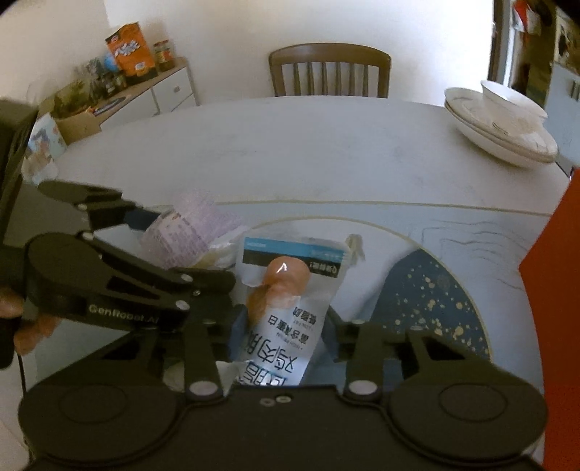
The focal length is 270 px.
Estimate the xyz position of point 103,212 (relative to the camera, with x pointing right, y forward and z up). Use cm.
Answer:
(-13.1, 16.4, 2.6)

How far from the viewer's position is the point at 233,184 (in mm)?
277

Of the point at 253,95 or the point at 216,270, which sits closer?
the point at 216,270

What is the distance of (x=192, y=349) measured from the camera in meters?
0.075

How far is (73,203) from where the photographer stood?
0.142 m

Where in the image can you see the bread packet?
(188,236)

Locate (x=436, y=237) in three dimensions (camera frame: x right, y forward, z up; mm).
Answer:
(128, 202, 9)

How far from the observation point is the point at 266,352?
125 millimetres

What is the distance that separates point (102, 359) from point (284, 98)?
0.483 meters

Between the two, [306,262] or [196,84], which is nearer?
[306,262]

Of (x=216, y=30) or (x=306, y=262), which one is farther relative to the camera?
(x=216, y=30)

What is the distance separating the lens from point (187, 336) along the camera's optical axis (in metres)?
0.084

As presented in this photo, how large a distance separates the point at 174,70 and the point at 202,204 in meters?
1.022

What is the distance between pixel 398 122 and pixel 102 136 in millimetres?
621

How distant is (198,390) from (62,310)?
80 millimetres

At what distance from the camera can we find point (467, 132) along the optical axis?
10.72 inches

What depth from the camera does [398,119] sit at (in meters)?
0.348

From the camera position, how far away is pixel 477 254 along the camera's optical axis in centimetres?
18.5
